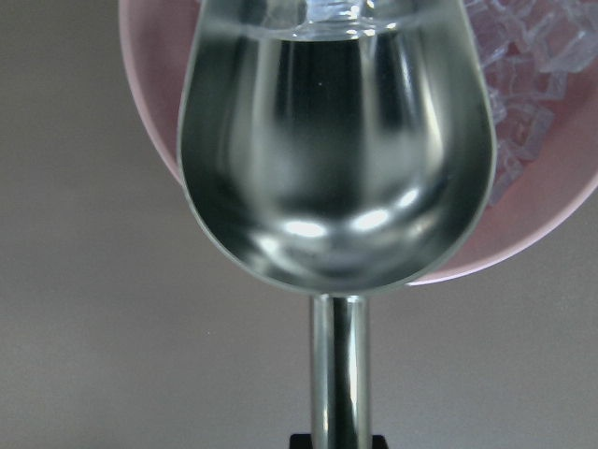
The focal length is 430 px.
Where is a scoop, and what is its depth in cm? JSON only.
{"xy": [336, 167], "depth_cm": 14.4}
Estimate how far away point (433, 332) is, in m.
0.26
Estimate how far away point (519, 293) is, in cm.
26.3
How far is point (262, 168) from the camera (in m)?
0.14
